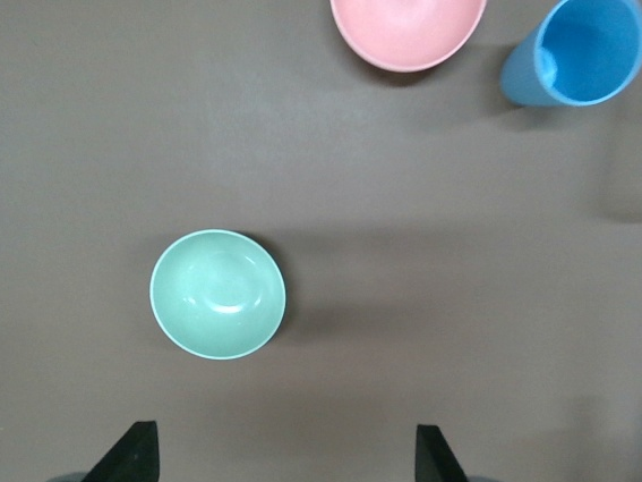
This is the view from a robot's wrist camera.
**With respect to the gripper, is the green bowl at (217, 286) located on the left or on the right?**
Left

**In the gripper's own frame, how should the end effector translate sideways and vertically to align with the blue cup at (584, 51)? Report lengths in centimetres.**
Right 24.9 centimetres, up 23.0 centimetres

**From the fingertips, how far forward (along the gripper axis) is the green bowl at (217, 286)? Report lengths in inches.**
Around 12.8 inches

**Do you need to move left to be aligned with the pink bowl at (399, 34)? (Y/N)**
N

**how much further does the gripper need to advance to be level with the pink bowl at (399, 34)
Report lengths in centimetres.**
Around 28.1 centimetres

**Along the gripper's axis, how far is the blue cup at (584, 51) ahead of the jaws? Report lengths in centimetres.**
Around 24.9 centimetres

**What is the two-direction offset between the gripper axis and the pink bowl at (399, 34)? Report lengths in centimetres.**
Right 8.9 centimetres, up 25.6 centimetres

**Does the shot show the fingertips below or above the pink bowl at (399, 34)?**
Below

